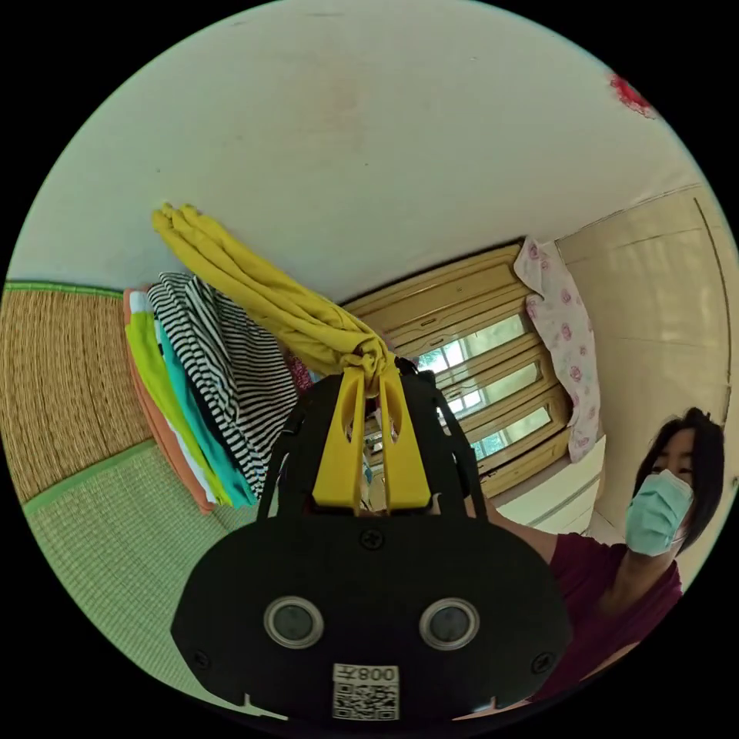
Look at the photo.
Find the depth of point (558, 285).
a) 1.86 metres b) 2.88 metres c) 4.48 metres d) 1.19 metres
d
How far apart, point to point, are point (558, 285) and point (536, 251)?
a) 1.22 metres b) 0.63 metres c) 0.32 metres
c
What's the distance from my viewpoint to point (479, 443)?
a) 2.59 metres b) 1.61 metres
b
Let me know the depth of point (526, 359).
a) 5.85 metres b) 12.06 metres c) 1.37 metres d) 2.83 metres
c
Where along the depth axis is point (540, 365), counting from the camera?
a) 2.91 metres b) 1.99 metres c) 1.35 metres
c
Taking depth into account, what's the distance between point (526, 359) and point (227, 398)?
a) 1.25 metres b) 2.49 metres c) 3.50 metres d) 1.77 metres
d
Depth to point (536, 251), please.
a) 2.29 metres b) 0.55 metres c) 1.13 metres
c
